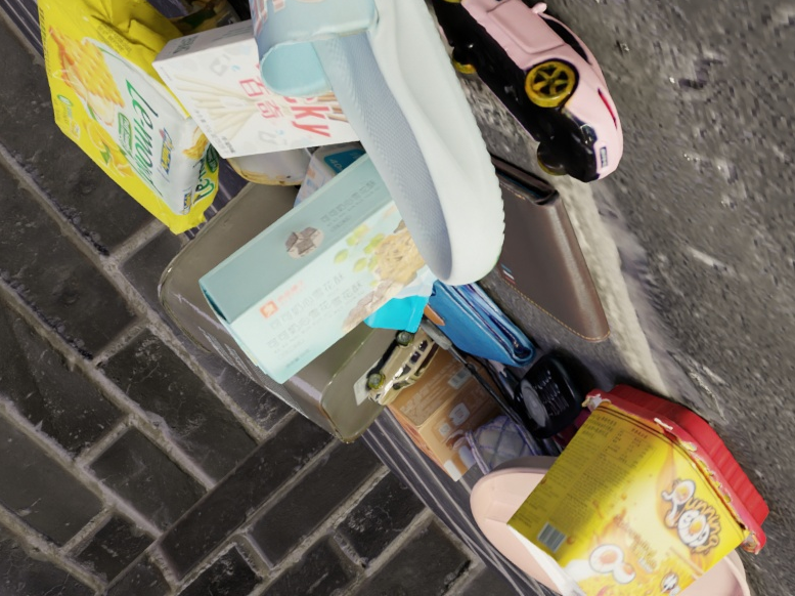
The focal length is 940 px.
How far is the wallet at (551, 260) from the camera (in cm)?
56.1
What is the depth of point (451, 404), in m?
0.93
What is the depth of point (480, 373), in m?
0.86
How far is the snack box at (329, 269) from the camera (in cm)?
59.9
